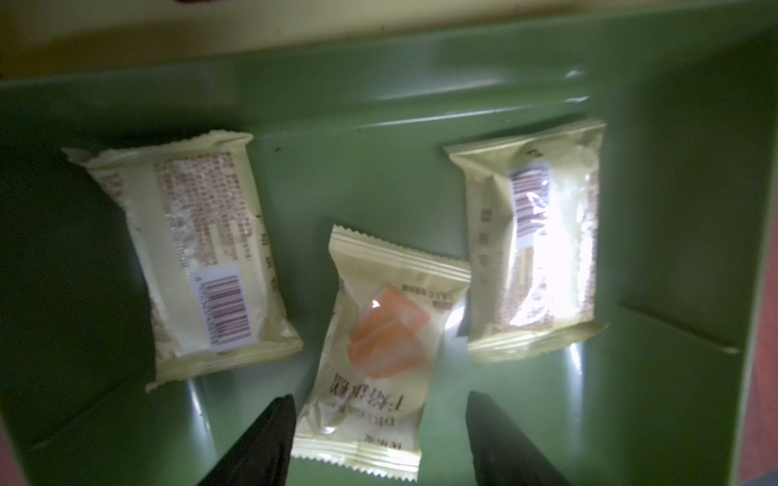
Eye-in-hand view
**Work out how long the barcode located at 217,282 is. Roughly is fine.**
3 cm

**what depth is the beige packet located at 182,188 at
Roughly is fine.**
9 cm

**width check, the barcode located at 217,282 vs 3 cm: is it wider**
No

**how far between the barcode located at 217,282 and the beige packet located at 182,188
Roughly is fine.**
3 cm

